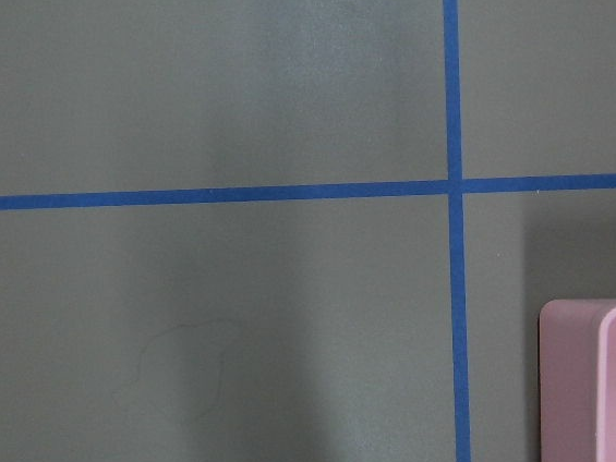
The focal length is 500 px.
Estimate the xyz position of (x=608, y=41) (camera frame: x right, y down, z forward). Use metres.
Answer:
(0.209, -0.131, 0.348)

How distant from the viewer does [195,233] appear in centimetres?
36.4

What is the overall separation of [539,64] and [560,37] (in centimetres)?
2.4

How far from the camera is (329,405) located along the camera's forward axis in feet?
1.161

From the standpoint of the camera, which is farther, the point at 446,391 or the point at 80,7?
the point at 80,7

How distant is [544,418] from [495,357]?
1.95 inches

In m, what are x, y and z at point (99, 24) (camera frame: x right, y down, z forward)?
(-0.152, -0.151, 0.373)

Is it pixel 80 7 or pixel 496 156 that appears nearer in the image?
pixel 496 156

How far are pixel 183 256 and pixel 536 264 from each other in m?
0.249

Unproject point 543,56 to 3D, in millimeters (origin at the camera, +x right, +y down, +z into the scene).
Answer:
(164, -122, 351)

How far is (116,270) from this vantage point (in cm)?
36.6

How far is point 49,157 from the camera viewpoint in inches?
14.69

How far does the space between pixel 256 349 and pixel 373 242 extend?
0.112 metres

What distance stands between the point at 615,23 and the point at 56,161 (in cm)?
40.9

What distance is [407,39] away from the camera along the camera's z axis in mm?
358

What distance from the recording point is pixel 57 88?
1.228ft

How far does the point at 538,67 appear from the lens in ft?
1.151

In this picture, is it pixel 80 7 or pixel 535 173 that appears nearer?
pixel 535 173

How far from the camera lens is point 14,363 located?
1.215 feet

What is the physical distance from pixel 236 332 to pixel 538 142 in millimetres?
251

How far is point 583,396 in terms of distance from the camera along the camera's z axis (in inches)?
10.49
